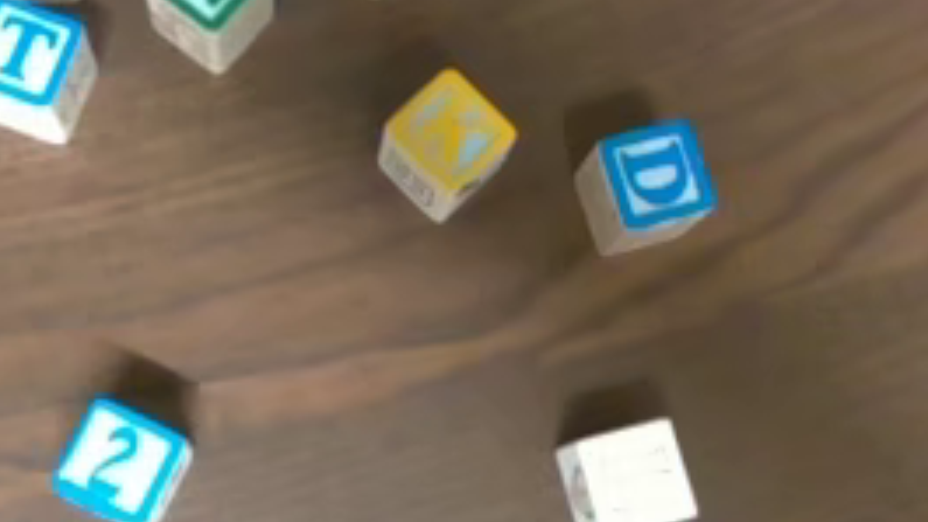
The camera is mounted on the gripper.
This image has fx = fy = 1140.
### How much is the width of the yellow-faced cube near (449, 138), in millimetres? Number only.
37

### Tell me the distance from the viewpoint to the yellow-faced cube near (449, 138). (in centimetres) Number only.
34.6

